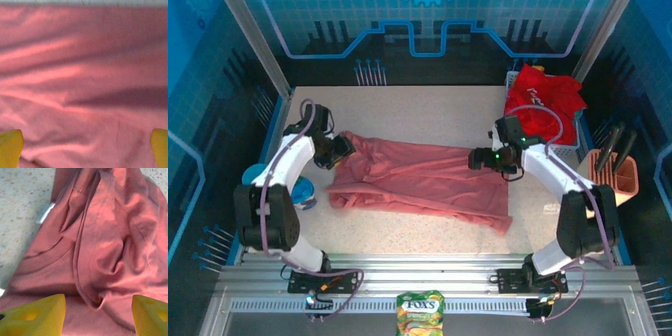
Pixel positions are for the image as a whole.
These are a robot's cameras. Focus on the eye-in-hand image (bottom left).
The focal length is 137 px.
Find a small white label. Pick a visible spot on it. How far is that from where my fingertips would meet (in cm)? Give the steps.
Where the fingertips would meet: pixel (98, 301), depth ≈ 9.3 cm
Small white label: pixel (45, 213), depth ≈ 15.5 cm
Forward = object depth − fingertip depth = 15.5 − 9.3 = 6.2 cm
Right of the fingertips ≈ -6.0 cm
Down from the fingertips ≈ -7.8 cm
Total distance = √(forward² + right² + down²) = √(6.2² + (-6.0)² + (-7.8)²) = 11.6 cm
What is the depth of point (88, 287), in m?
0.200
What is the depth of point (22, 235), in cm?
16.6
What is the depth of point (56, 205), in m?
0.155
